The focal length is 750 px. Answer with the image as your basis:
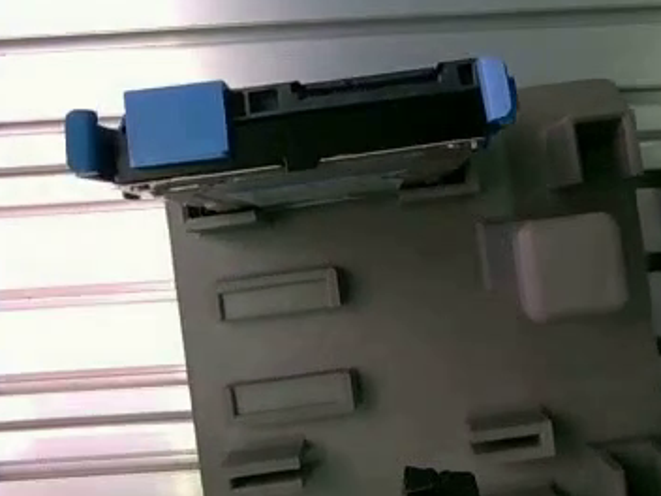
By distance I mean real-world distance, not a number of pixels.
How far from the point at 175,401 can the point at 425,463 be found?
0.393 feet

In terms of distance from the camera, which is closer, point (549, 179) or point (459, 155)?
point (459, 155)

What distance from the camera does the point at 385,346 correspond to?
34.4 centimetres

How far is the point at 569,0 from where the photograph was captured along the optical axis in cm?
34.3

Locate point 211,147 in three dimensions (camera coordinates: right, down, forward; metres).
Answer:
(-0.031, -0.026, 0.195)

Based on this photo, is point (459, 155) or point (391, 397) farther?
point (391, 397)

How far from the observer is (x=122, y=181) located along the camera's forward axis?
202 millimetres

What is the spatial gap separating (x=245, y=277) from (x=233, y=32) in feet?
0.381

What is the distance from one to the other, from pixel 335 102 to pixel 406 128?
0.066 feet

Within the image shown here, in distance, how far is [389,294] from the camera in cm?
34.4

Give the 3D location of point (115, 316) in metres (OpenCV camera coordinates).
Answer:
(-0.100, 0.032, 0.360)

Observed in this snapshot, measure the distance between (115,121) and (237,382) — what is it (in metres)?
0.136

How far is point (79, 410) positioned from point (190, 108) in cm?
21.7

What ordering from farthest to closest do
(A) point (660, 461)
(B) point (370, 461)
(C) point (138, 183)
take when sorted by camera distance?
(B) point (370, 461), (A) point (660, 461), (C) point (138, 183)

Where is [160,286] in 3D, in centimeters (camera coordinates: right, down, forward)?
(-7.9, 1.8, 35.8)

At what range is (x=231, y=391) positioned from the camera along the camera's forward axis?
34.1 centimetres

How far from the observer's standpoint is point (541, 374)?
34.1cm

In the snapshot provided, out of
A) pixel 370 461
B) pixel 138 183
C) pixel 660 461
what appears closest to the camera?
pixel 138 183

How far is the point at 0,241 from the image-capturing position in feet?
1.193

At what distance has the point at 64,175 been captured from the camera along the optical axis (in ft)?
1.187

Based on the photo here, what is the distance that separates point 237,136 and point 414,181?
0.350 feet

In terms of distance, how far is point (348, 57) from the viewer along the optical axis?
1.150ft
